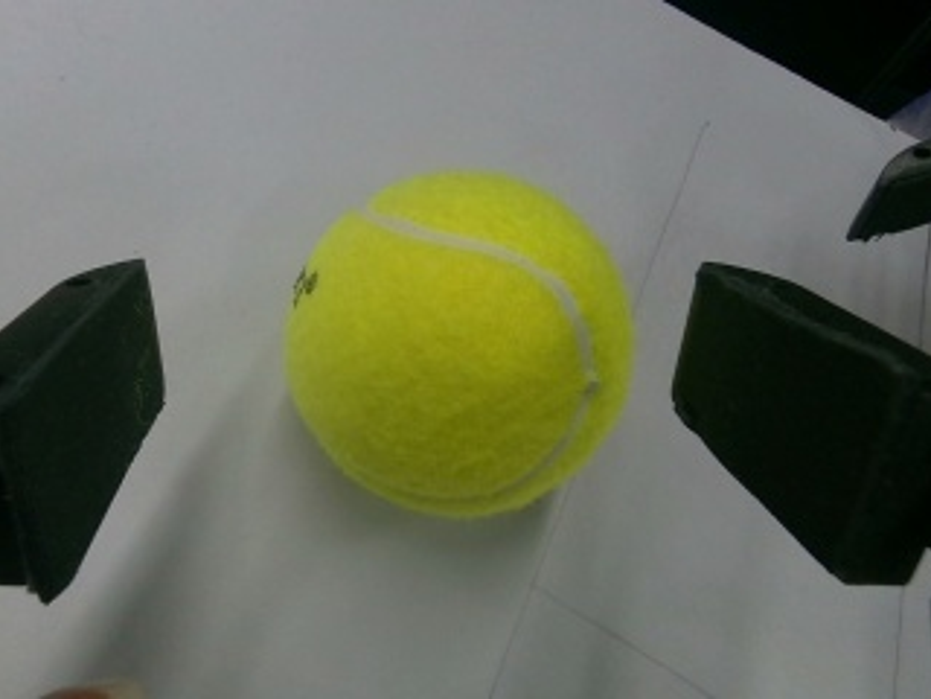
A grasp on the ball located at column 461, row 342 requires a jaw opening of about 2.4 inches.
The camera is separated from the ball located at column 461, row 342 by 3.7 inches.
